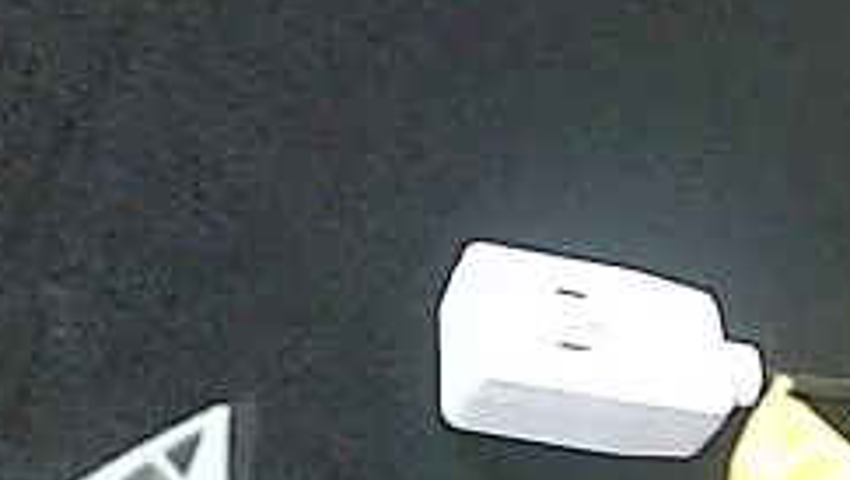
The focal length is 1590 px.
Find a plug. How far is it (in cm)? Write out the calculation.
Location: (571, 355)
Edge pixels: (581, 451), (614, 268)
Size in the image = sqrt((614 - 581)^2 + (451 - 268)^2) = 186 px
True size ≈ 3.3 cm
Depth = focal length * true size / size in the image = 1590 * 3.3 / 186 = 28.2 cm
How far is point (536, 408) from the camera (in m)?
0.271
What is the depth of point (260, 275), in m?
0.290
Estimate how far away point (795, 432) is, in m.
0.127
